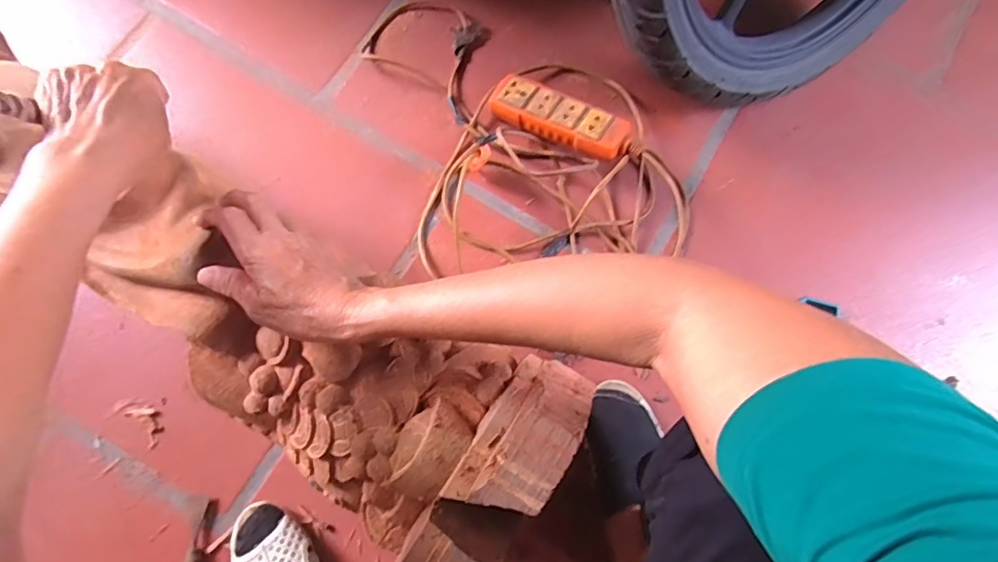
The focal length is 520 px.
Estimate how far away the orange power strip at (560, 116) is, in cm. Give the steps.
Edge pixels: (493, 90), (627, 146)
Physical span ≈ 19.6 cm
Apparent span = √((627 - 493)² + (146 - 90)²) = 145 px
Distance = focal length · physical span / apparent span = 520 · 19.6 / 145 = 70.3 cm
